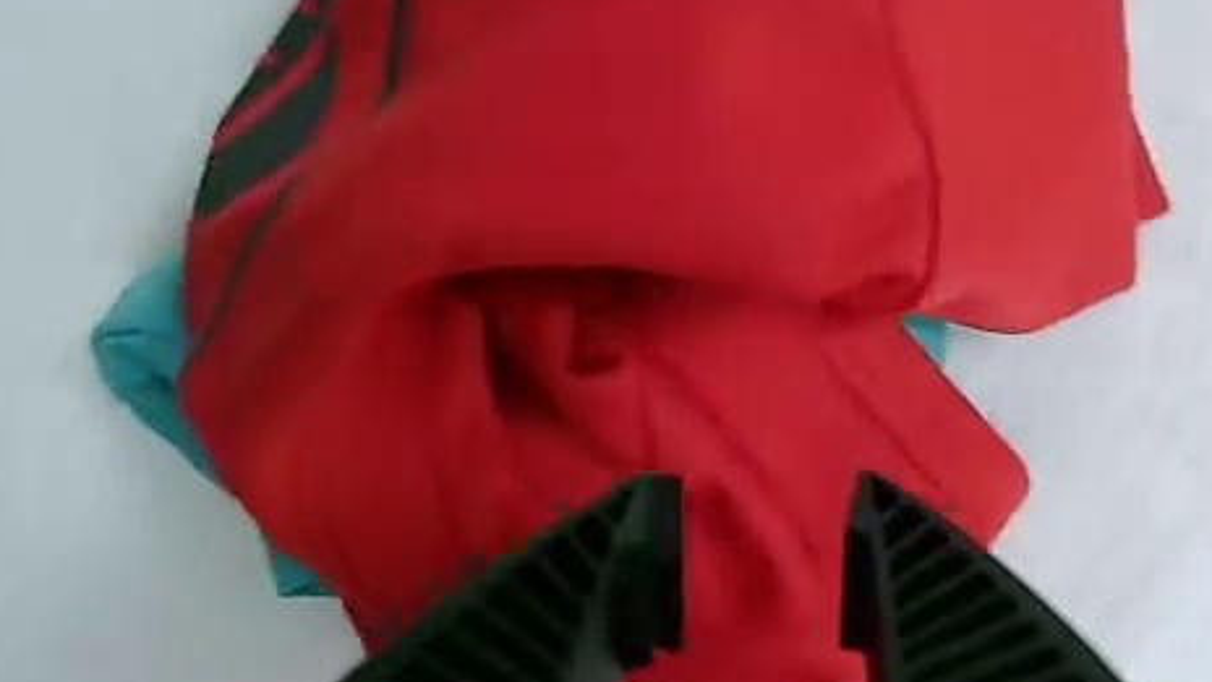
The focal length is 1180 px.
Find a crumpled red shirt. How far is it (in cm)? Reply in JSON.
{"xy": [685, 160], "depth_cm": 17.1}
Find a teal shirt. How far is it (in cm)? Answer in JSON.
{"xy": [134, 346], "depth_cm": 23.8}
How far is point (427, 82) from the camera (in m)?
0.183
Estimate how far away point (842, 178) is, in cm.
17.9
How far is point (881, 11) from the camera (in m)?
0.187
